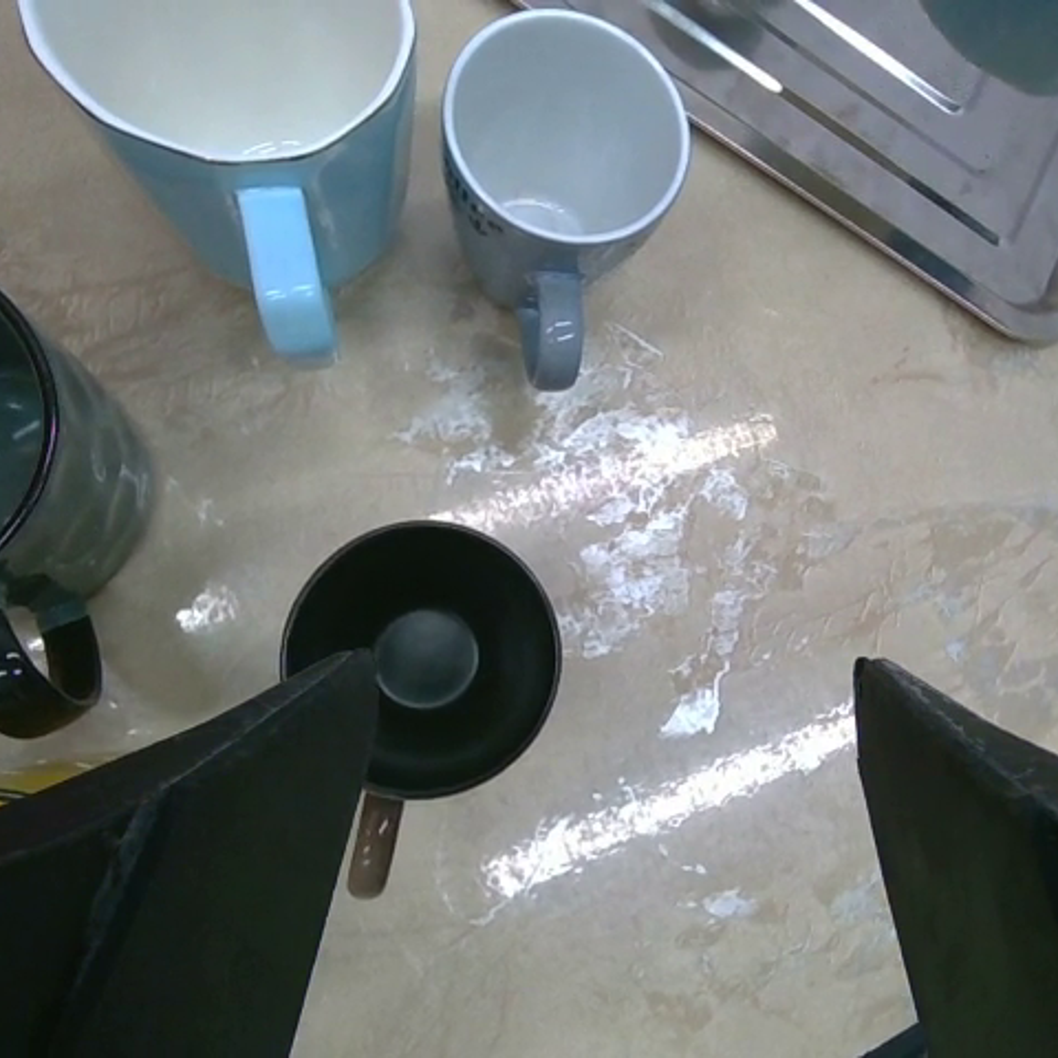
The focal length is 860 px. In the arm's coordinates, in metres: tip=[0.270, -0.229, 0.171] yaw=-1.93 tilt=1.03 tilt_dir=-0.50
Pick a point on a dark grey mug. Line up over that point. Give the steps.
Dark grey mug: at (45, 472)
Spot straight below the gripper: (557, 681)
Offset right in the picture: about -0.117 m
Offset up in the picture: about 0.046 m
Picture right, in the arm's axes = (cos(yaw), sin(yaw)) = (cos(-1.93), sin(-1.93)) = (-0.352, -0.936)
Picture up, in the arm's axes = (-sin(yaw), cos(yaw)) = (0.936, -0.352)
Move = offset right * picture right + offset up * picture up = -0.117 * (-0.352, -0.936) + 0.046 * (0.936, -0.352) = (0.084, 0.093) m
Goal = tip + move = (0.270, -0.229) + (0.084, 0.093) = (0.354, -0.136) m
Length of the move = sqrt(0.084^2 + 0.093^2) = 0.125 m
Already lined up (within 0.02 m)? 0.125 >= 0.02, so no
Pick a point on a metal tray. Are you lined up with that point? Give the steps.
Metal tray: at (995, 188)
Spot straight below the gripper: (557, 681)
Offset right in the picture: about 0.199 m
Offset up in the picture: about 0.215 m
Picture right, in the arm's axes = (cos(yaw), sin(yaw)) = (cos(-1.93), sin(-1.93)) = (-0.352, -0.936)
Picture up, in the arm's axes = (-sin(yaw), cos(yaw)) = (0.936, -0.352)
Move = offset right * picture right + offset up * picture up = 0.199 * (-0.352, -0.936) + 0.215 * (0.936, -0.352) = (0.131, -0.262) m
Goal = tip + move = (0.270, -0.229) + (0.131, -0.262) = (0.401, -0.491) m
Length of the move = sqrt(0.131^2 + (-0.262)^2) = 0.293 m
Lined up (within 0.02 m)? 0.293 >= 0.02, so no
